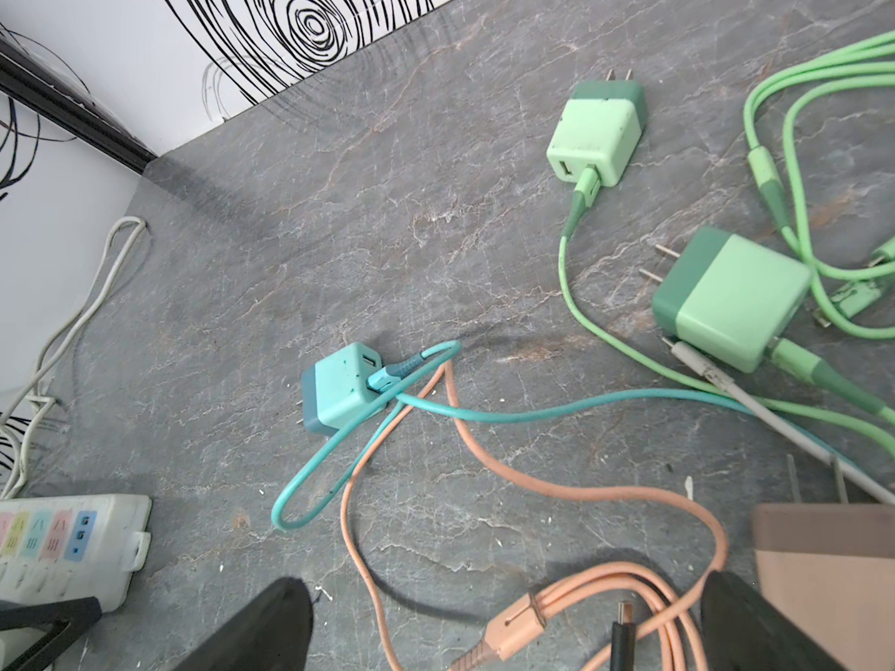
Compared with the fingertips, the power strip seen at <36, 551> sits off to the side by 37 cm left.
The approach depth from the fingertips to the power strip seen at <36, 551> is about 17 cm.
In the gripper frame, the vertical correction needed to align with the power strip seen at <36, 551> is 19 cm down.
